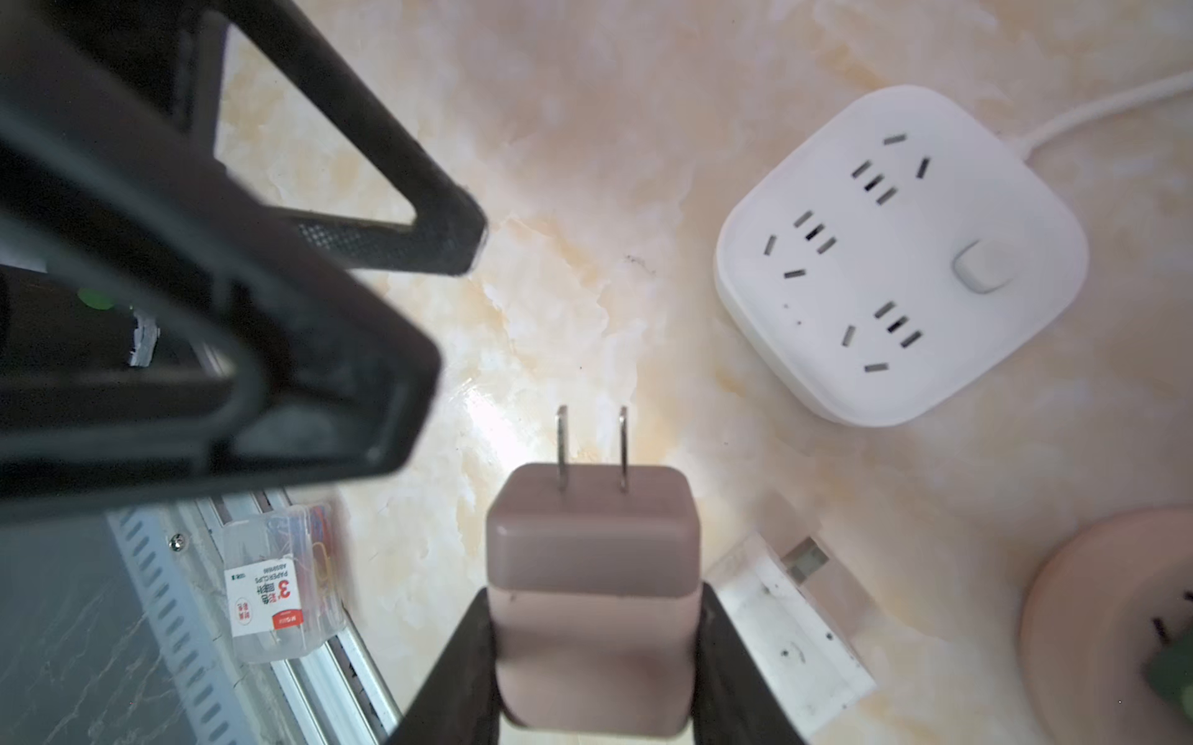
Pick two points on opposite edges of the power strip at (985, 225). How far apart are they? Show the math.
Physical size ≈ 9.3 cm
Edges: (879, 90), (1057, 317)
Size in pixels = √((1057 − 879)² + (317 − 90)²) = 288 px
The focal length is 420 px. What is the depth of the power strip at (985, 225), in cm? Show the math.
Depth = focal length × physical size ÷ size in pixels = 420 × 9.3 ÷ 288 = 13.6 cm
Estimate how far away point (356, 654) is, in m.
0.23
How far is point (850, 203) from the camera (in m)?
0.15
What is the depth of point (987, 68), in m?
0.17
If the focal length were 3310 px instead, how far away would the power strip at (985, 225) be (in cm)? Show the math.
Depth = focal length × physical size ÷ size in pixels = 3310 × 9.3 ÷ 288 = 106.9 cm
